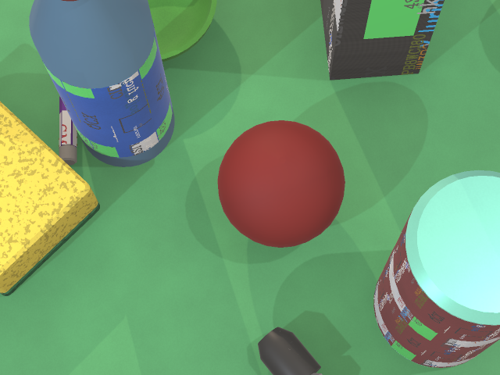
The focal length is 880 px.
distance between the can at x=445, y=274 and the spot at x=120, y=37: 0.17 meters
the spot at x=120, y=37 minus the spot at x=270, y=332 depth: -0.06 meters
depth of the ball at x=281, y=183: 0.43 meters
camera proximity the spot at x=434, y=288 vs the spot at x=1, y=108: The spot at x=434, y=288
